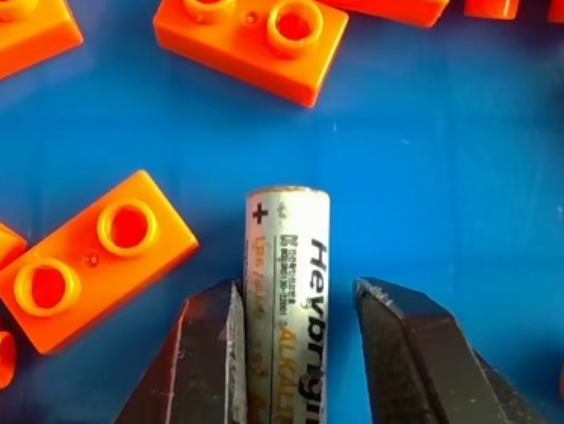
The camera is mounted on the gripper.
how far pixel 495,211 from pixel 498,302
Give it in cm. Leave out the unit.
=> 1.7
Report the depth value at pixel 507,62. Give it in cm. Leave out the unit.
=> 12.2
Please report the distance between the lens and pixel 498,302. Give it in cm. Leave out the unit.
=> 11.3
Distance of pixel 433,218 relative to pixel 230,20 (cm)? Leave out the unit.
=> 5.2
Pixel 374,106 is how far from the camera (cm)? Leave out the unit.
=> 11.8
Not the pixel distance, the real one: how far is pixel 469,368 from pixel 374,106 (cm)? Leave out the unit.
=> 6.2
